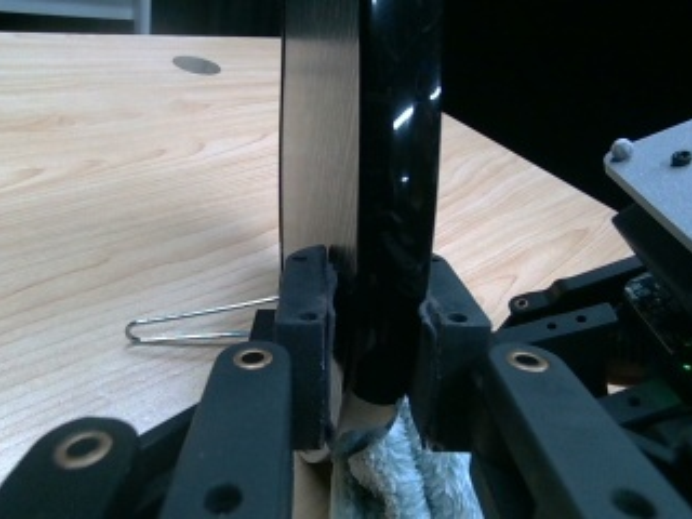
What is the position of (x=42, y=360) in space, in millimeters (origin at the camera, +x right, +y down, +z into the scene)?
(-126, 42, 186)

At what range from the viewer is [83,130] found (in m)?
0.324

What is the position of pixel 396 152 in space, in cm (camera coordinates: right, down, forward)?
(0.8, -1.6, 7.2)

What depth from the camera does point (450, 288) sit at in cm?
8.7

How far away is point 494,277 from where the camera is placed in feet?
1.101

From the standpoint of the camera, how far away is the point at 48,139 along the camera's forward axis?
11.93 inches

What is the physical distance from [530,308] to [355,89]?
0.467 ft

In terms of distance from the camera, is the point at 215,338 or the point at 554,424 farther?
the point at 215,338

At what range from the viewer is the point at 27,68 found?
37.0cm

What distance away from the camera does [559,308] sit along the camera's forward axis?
0.604 feet

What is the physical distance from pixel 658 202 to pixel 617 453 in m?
0.090

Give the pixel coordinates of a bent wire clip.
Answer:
[193, 321]

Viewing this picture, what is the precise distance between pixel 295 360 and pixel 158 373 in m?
0.146

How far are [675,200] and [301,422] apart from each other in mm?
106

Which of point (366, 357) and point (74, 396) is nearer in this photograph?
point (366, 357)

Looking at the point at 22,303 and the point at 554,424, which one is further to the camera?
the point at 22,303

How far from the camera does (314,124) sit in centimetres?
11.6

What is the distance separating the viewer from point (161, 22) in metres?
1.804
